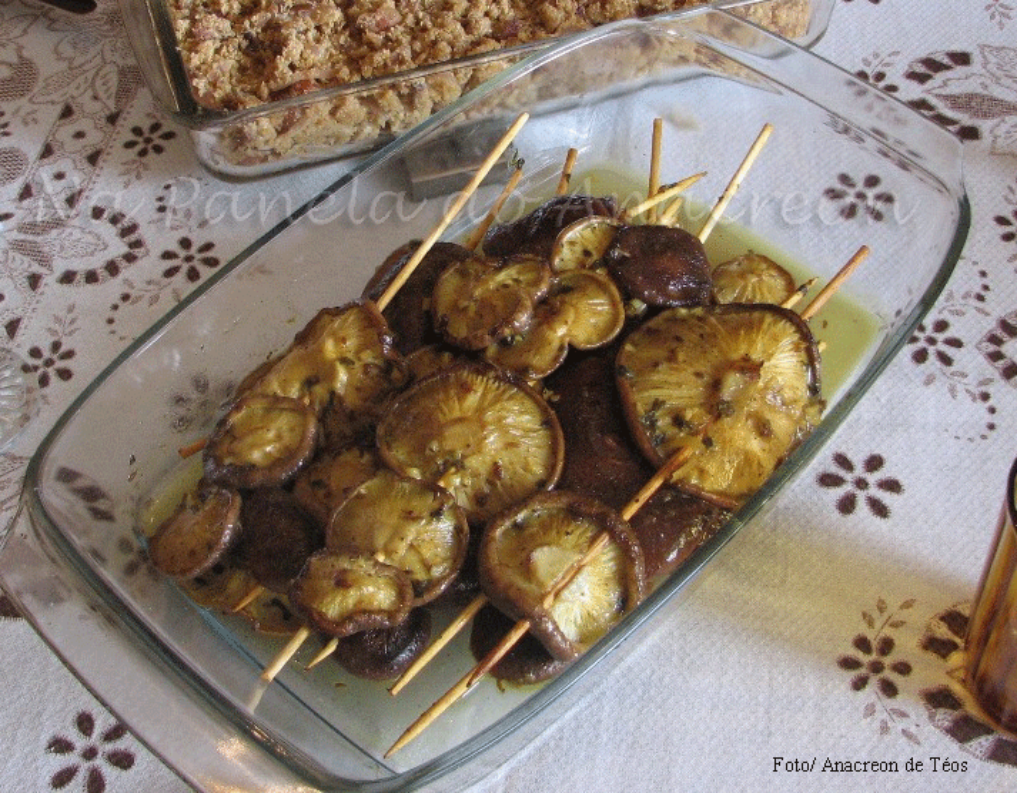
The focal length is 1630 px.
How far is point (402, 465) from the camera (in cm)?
59.0
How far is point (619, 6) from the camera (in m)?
0.78
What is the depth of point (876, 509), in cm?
67.1
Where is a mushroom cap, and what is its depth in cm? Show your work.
Pixel: (721, 392)
Edges: (619, 394), (819, 391)
Apparent span = √((819 − 619)² + (394 − 391)²) = 200 px
True span ≈ 7.3 cm
Distance from the camera = focal length × true span / apparent span = 1630 × 7.3 / 200 = 59.5 cm
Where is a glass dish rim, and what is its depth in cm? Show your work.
Pixel: (671, 585)
Edges: (79, 564), (963, 243)
Apparent span = √((963 − 79)² + (564 − 243)²) = 940 px
True span ≈ 33.4 cm
Distance from the camera = focal length × true span / apparent span = 1630 × 33.4 / 940 = 57.9 cm
